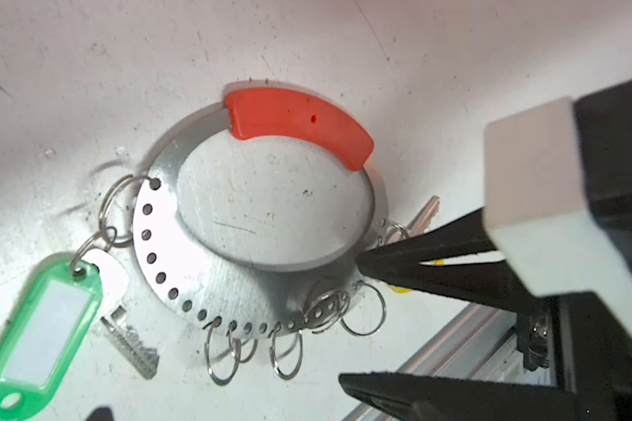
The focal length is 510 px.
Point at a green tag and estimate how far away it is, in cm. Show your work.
Location: (52, 319)
Endpoints: (9, 324), (72, 358)
Apparent span = √((72 - 9)² + (358 - 324)²) = 72 px
Real span ≈ 2.2 cm
Depth = focal length × real span / apparent span = 510 × 2.2 / 72 = 15.6 cm
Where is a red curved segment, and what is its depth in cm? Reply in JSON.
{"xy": [269, 111], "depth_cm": 19.4}
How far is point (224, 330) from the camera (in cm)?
19.8
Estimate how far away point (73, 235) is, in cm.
15.7
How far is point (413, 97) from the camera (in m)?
0.252
